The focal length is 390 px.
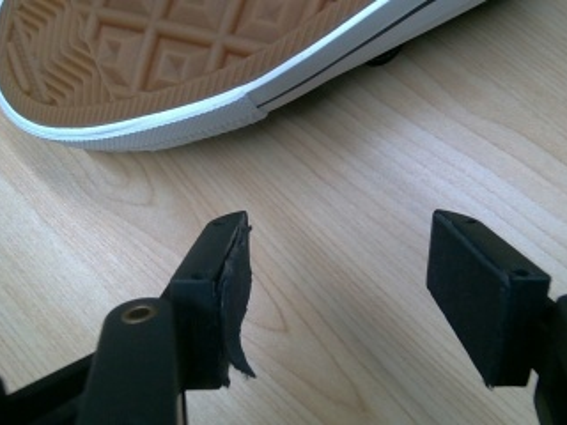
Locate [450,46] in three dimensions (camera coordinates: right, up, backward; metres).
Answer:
(0.077, 0.076, -0.172)

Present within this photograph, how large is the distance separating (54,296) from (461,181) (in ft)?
0.561

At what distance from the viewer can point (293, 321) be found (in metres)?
0.148

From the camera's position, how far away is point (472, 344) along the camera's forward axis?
0.256ft

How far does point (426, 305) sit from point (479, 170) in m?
0.061

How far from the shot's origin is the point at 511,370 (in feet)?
0.229

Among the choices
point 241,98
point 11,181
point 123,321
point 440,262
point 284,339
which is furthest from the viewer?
point 11,181

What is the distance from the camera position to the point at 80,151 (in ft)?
0.566

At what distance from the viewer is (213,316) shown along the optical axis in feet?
0.232

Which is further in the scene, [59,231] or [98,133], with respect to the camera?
[59,231]

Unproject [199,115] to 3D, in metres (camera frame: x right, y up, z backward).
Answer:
(-0.026, 0.030, -0.122)

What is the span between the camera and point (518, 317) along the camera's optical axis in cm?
6.7

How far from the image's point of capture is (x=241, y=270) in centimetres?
8.9

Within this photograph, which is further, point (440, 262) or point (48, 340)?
point (48, 340)

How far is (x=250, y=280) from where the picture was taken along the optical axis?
98mm

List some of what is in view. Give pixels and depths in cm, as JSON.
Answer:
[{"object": "brown sole", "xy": [172, 52], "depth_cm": 12.5}]

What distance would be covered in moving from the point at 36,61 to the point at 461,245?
0.502ft

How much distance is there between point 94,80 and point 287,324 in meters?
0.110
